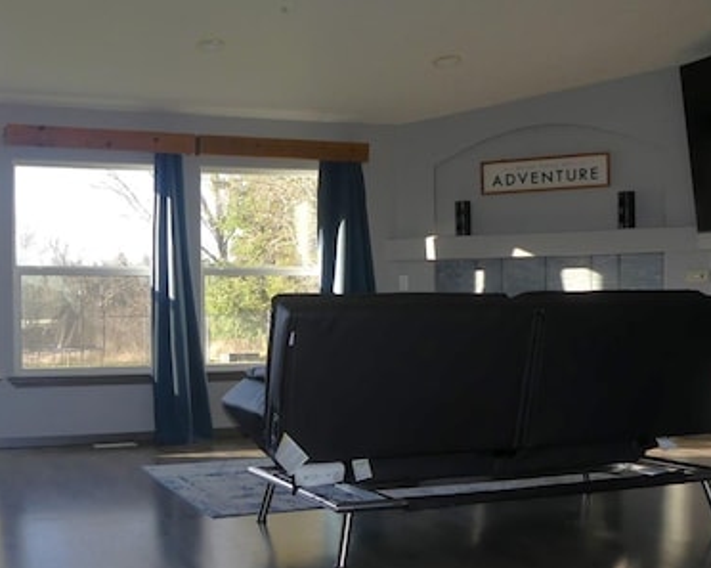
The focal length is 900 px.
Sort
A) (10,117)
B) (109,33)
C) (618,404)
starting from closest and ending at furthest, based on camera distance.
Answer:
(618,404)
(109,33)
(10,117)

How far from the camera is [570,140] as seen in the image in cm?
698

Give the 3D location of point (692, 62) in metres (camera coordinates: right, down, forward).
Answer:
(2.23, -1.47, 6.26)

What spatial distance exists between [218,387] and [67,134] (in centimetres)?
221

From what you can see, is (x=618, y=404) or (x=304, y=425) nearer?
(x=304, y=425)

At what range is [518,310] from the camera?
129 inches

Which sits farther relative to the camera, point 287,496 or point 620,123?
point 620,123

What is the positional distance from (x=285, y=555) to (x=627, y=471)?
1.65m

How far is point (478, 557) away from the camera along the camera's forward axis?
10.8 feet

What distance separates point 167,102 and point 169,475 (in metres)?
2.98

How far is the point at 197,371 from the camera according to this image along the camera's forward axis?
669cm

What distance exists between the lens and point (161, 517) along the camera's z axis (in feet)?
12.6

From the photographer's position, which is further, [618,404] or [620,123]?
[620,123]

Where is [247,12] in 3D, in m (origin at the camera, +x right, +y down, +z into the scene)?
(-0.60, -1.50, 4.97)

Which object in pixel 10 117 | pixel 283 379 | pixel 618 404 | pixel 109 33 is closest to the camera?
pixel 283 379

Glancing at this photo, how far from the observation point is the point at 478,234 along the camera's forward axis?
23.8 ft

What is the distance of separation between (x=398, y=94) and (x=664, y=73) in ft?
6.02

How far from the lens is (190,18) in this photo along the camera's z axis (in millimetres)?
5030

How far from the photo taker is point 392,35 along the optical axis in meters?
5.49

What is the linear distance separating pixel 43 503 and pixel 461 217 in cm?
417

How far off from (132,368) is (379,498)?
392cm

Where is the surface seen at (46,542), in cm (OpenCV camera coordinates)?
(-121, 101, 340)

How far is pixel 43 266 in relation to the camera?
6453 mm
